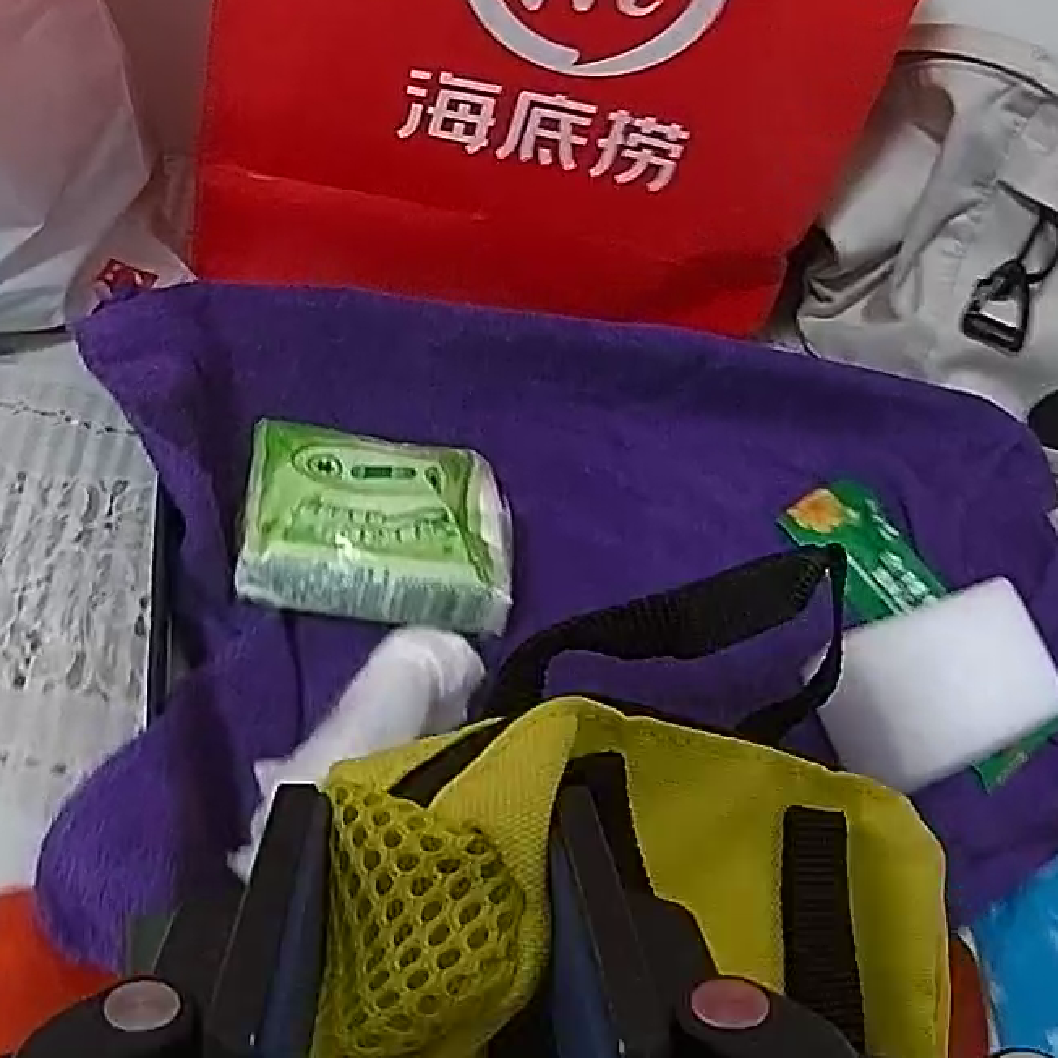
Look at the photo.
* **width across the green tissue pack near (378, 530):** 50 millimetres
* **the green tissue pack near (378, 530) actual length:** 72 millimetres
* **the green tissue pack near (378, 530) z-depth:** 259 millimetres
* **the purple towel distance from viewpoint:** 346 millimetres
